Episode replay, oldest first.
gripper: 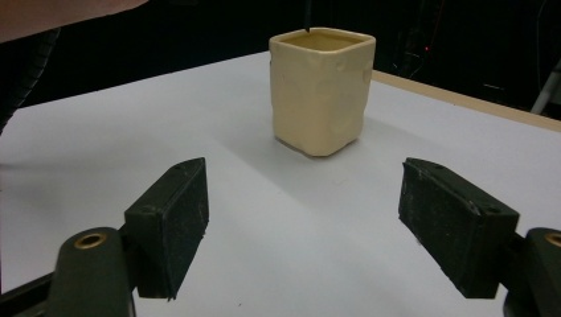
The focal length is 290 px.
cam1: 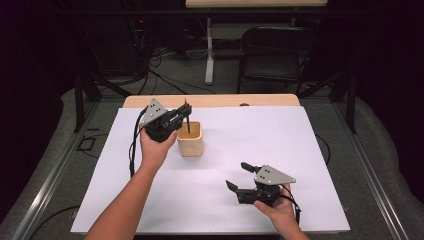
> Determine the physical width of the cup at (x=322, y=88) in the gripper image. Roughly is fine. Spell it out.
Ten centimetres.
